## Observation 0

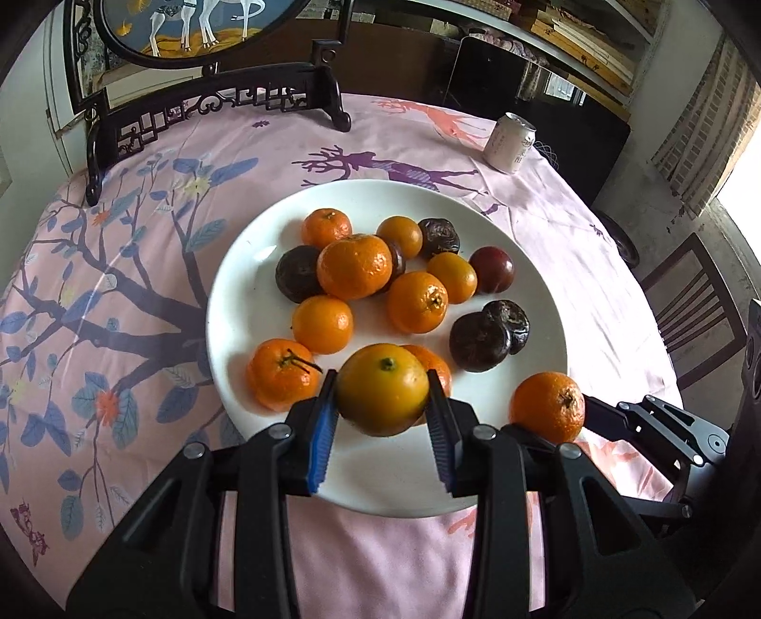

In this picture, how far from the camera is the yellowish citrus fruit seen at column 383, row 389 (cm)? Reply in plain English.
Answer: In camera coordinates, the yellowish citrus fruit seen at column 383, row 389 has a depth of 9.4 centimetres.
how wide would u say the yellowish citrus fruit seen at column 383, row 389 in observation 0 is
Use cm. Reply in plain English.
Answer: The estimated width of the yellowish citrus fruit seen at column 383, row 389 in observation 0 is 3.3 centimetres.
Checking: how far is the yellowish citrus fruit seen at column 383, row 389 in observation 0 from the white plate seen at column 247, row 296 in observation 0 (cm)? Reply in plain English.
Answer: The vector from the yellowish citrus fruit seen at column 383, row 389 in observation 0 to the white plate seen at column 247, row 296 in observation 0 has a length of 12.7 centimetres.
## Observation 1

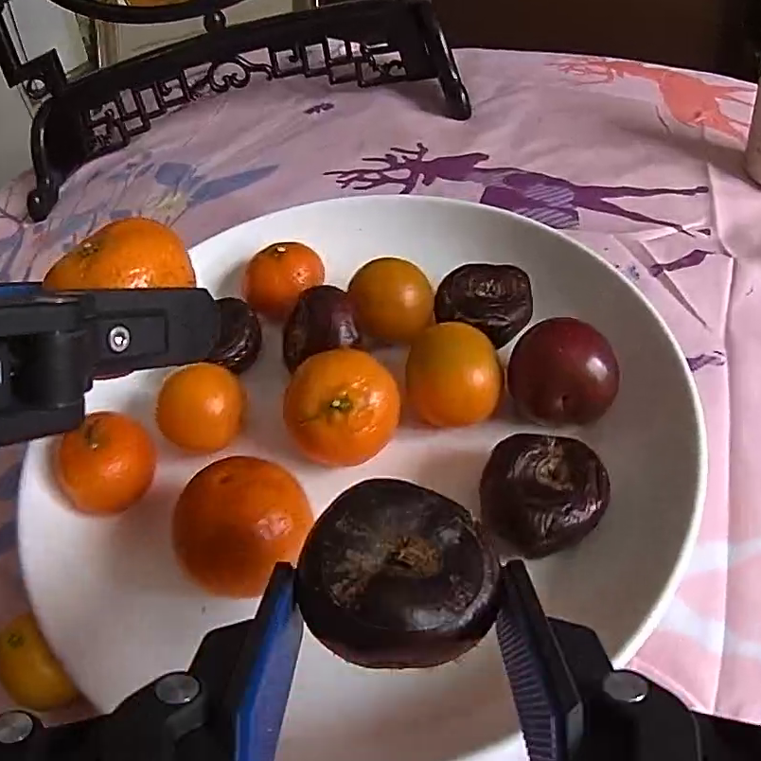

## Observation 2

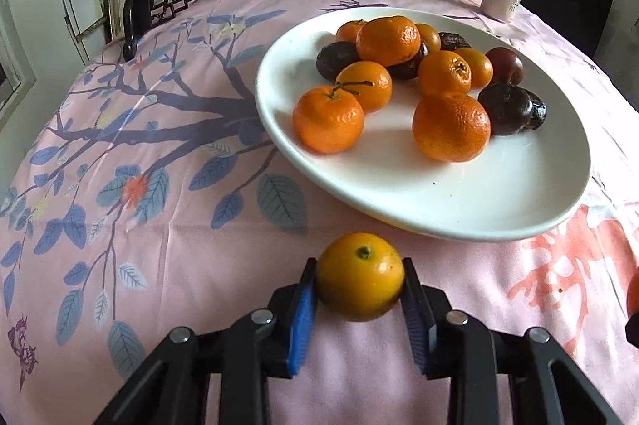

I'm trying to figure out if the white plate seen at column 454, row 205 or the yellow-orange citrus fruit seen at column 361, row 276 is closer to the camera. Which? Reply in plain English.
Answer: Of the two, the white plate seen at column 454, row 205 and the yellow-orange citrus fruit seen at column 361, row 276, the one nearest the camera is the yellow-orange citrus fruit.
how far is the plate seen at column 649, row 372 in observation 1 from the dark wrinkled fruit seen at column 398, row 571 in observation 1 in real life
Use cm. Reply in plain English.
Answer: The distance separating the dark wrinkled fruit seen at column 398, row 571 in observation 1 and the plate seen at column 649, row 372 in observation 1 is roughly 13.6 centimetres.
